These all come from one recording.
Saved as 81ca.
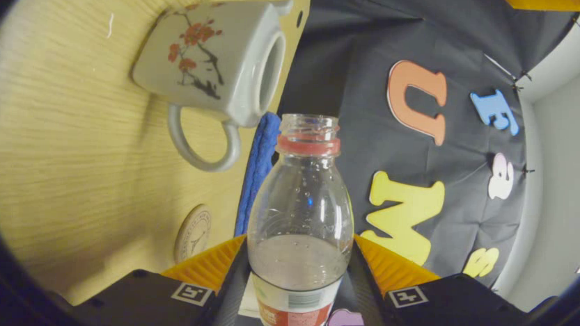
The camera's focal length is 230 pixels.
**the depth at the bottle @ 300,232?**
10.5 cm

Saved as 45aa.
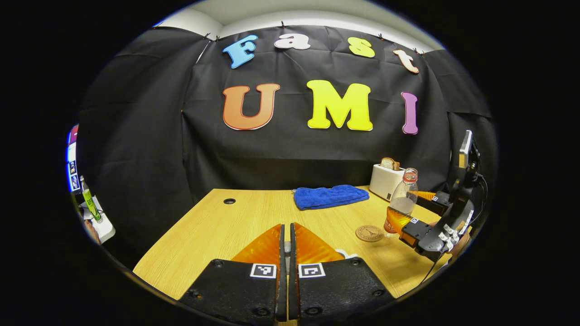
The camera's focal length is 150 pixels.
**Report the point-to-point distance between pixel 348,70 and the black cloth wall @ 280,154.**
67.3 cm

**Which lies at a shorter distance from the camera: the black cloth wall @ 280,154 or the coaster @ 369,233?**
the coaster

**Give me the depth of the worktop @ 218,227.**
38.2 cm

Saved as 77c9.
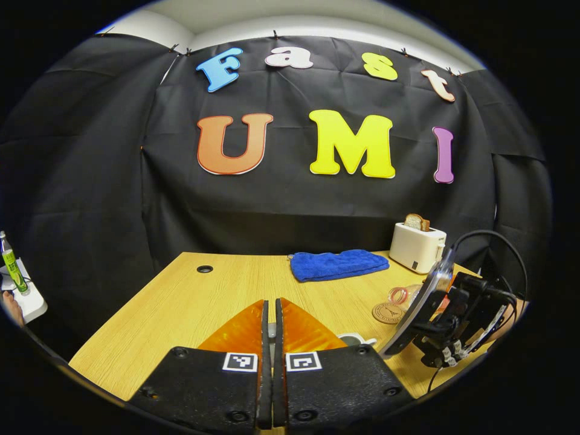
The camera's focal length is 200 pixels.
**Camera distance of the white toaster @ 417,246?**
53.9 cm

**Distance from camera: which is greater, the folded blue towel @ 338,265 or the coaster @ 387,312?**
the folded blue towel

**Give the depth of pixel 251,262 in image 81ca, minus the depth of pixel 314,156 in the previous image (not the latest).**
-55.5 cm

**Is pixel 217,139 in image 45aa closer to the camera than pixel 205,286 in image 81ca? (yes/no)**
no

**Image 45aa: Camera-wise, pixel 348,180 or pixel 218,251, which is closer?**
pixel 218,251

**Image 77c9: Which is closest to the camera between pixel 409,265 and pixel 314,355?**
pixel 314,355

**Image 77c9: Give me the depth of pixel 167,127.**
61.9 cm

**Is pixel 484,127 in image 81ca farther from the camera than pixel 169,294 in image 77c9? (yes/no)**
yes

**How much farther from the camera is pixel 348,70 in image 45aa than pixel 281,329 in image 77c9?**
50.1 cm

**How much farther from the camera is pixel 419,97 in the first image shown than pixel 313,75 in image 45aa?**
13.2 cm

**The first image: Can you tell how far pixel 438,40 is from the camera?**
76.1 cm

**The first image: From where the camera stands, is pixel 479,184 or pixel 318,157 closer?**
pixel 318,157

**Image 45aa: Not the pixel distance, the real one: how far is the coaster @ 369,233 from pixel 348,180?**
40.0 cm

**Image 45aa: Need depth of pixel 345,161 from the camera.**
68.0 cm

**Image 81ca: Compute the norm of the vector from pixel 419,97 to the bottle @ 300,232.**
87.8 cm

